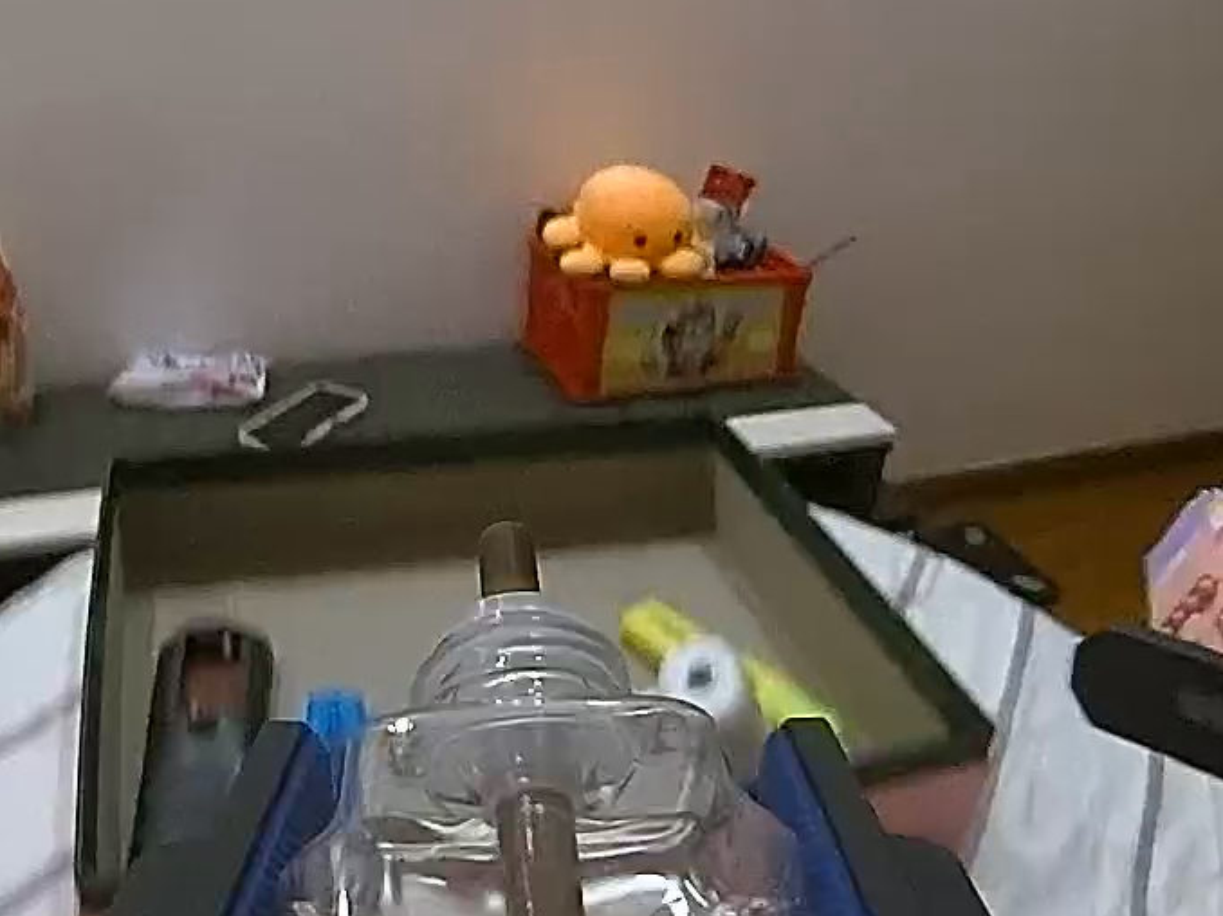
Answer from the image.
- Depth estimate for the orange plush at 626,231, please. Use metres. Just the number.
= 1.288
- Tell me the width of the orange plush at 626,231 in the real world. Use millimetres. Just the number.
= 182
